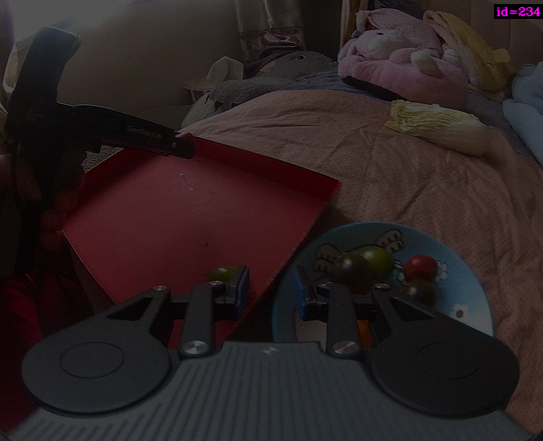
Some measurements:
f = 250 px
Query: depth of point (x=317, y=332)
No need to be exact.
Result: 187mm.
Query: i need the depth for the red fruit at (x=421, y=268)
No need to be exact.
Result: 200mm.
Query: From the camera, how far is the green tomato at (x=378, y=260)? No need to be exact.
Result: 210mm.
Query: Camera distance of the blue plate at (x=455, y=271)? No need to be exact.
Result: 202mm.
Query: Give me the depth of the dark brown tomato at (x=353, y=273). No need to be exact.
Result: 196mm.
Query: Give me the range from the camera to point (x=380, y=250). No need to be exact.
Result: 216mm.
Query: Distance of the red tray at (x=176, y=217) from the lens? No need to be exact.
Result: 288mm.
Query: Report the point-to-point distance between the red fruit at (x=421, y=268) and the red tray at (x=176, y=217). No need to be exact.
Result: 269mm.
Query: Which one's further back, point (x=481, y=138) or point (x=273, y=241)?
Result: Point (x=481, y=138).
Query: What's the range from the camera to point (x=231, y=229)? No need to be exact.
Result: 271mm.
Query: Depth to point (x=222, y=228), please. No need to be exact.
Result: 271mm.
